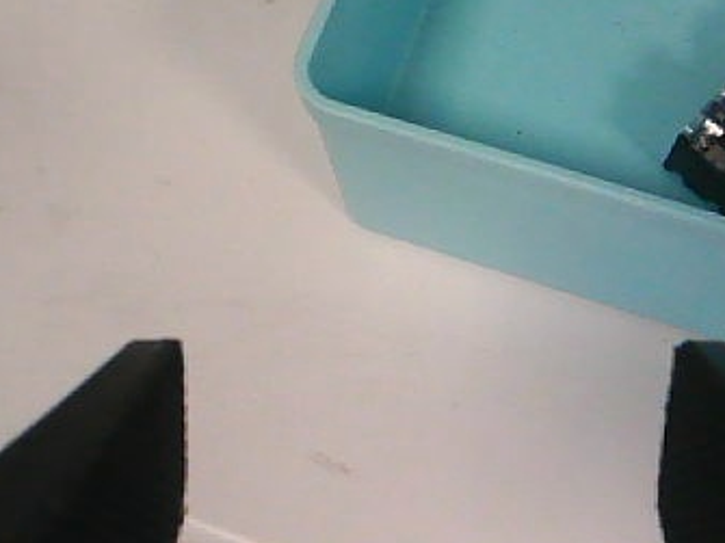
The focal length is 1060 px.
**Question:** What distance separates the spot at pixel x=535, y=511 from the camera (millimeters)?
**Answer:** 342

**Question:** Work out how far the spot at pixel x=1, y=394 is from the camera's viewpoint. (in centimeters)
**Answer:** 35.6

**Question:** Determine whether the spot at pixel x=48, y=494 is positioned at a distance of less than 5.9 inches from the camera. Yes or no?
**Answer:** Yes.

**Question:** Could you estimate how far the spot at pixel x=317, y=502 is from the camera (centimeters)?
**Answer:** 34.4

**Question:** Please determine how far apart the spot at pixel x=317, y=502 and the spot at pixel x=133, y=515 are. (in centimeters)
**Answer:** 24.8

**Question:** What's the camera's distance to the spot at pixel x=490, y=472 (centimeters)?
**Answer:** 34.7

